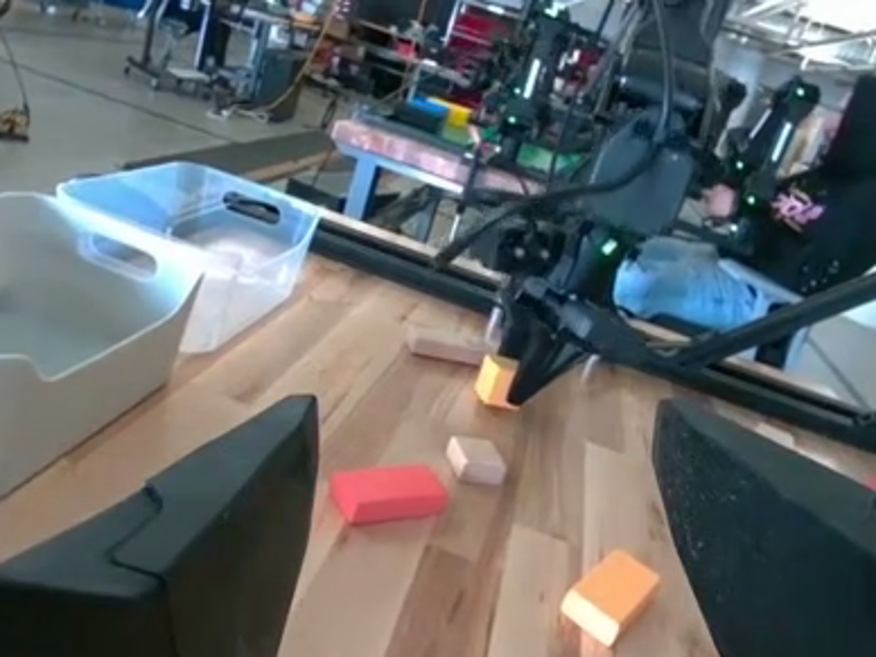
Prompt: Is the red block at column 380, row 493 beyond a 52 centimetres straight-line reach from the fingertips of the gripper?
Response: No.

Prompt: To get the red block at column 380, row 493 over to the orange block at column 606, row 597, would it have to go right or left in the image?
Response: Right.

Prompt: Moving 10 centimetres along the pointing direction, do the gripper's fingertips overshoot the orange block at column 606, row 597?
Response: No.

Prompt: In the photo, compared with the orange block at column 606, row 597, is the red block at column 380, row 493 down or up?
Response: Up.

